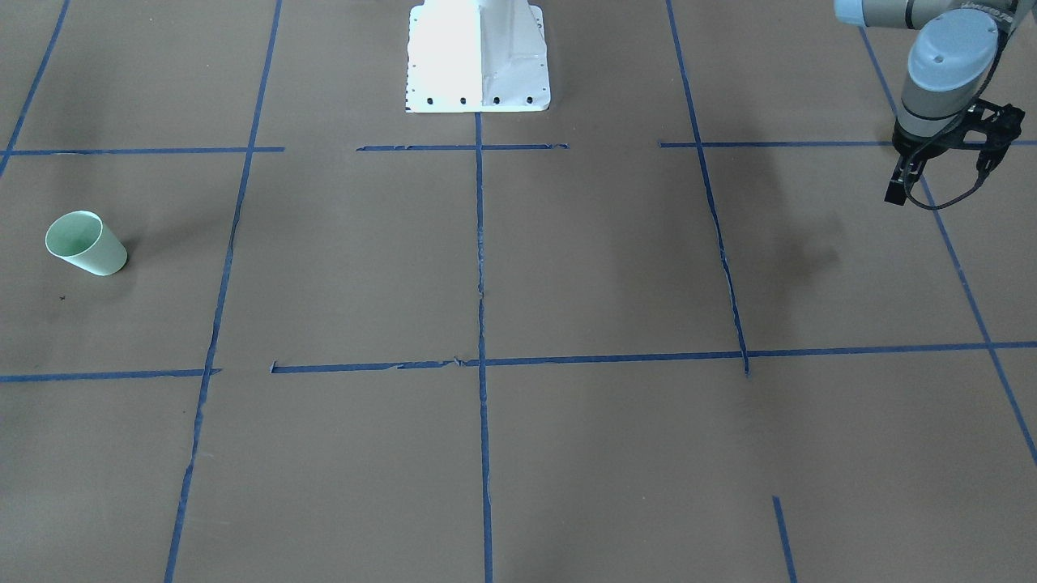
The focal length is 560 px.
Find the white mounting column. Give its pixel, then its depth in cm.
(464, 56), 100.4 cm
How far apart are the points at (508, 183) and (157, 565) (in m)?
0.737
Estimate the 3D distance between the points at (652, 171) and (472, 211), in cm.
33.0
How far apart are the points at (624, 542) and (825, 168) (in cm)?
74.9
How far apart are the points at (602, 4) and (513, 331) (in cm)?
74.3
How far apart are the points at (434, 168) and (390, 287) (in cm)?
23.5
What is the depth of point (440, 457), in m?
0.778
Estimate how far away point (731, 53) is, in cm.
112.3
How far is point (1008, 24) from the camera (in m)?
0.623
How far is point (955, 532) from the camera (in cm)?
76.3
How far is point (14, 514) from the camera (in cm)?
72.5
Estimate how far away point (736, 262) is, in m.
0.924
